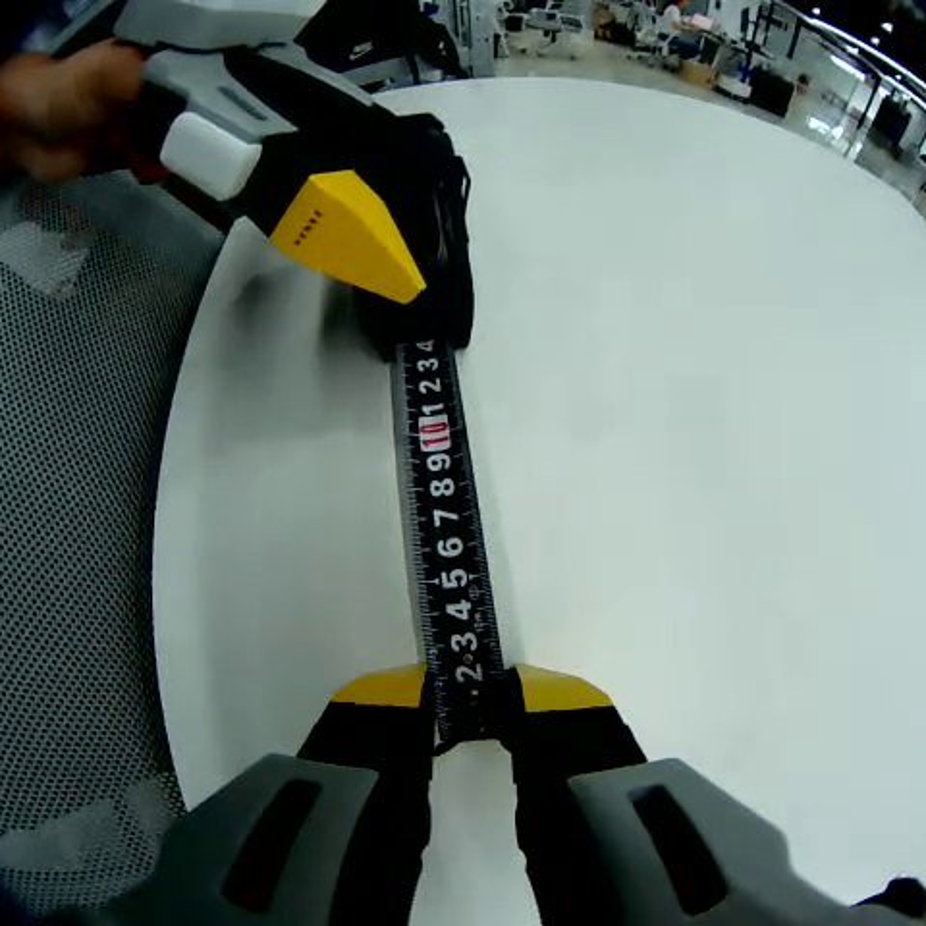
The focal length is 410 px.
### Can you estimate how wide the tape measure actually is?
1 inch

